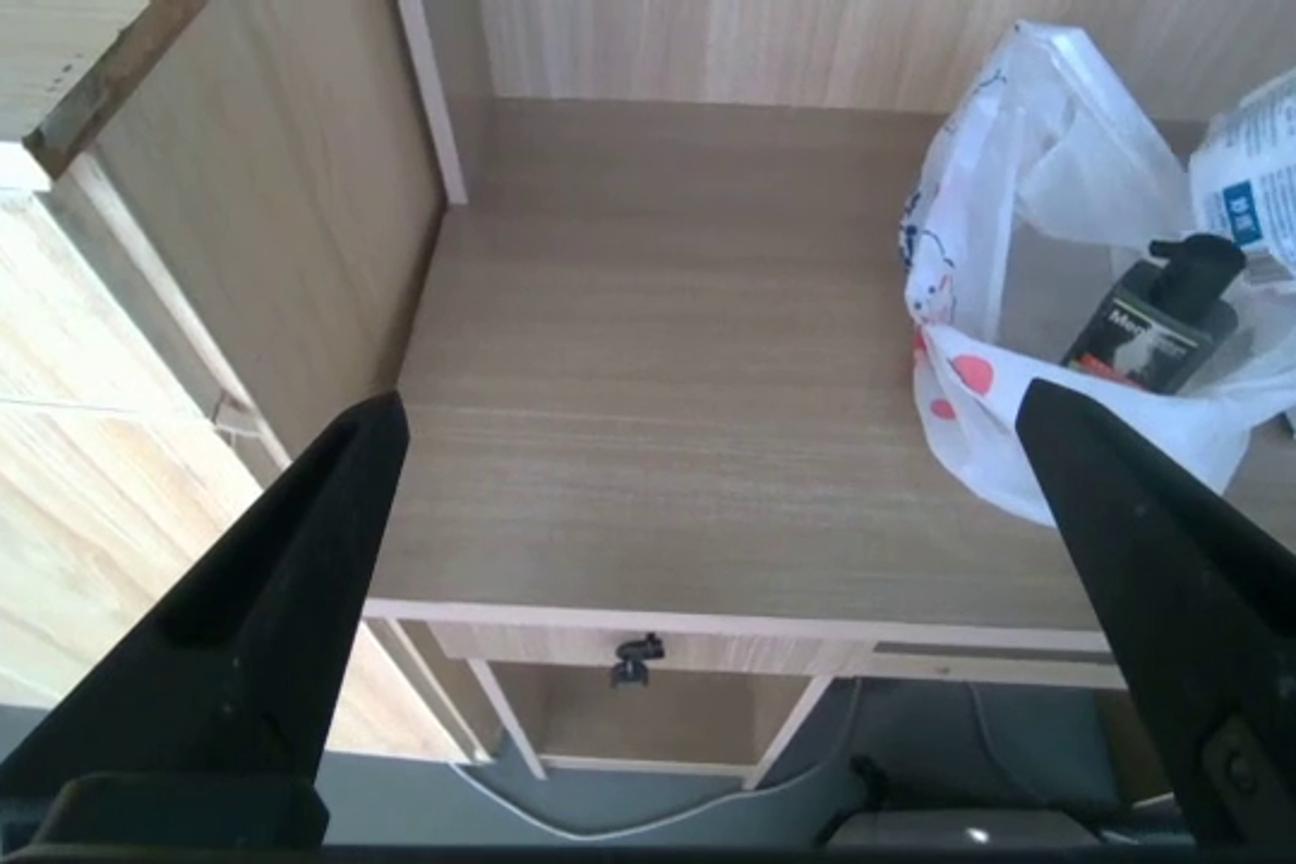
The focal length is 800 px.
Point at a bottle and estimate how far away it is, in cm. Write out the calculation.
Location: (1160, 325)
Edges: (1121, 279), (1207, 356)
Span in pixels = √((1207 - 1121)² + (356 - 279)²) = 115 px
Physical span ≈ 6.0 cm
Distance from the camera = focal length × physical span / span in pixels = 800 × 6.0 / 115 = 41.7 cm
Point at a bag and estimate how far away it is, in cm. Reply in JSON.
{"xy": [1054, 183], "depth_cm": 57.1}
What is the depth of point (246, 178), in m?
0.362
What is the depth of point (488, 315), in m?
0.551
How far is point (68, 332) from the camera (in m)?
0.323
